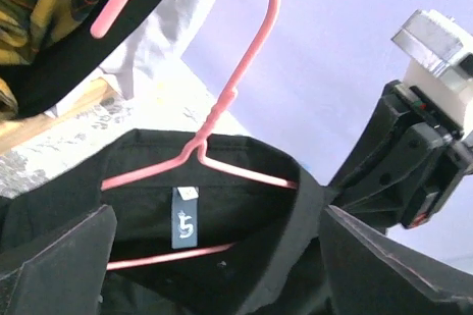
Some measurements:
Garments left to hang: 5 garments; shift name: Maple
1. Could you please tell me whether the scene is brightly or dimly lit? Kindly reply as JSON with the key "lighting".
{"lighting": "bright"}
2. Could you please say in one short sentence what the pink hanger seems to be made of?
The pink hanger seems to be made of plastic.
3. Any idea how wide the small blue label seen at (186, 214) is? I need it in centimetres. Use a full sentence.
The physical width of the small blue label seen at (186, 214) comes out to 1.6 cm.
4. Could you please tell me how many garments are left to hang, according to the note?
5 garments
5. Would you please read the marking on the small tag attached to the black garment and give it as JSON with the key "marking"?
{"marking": "5"}
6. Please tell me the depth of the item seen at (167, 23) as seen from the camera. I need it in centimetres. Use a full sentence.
The item seen at (167, 23) is at a depth of 60.0 cm.
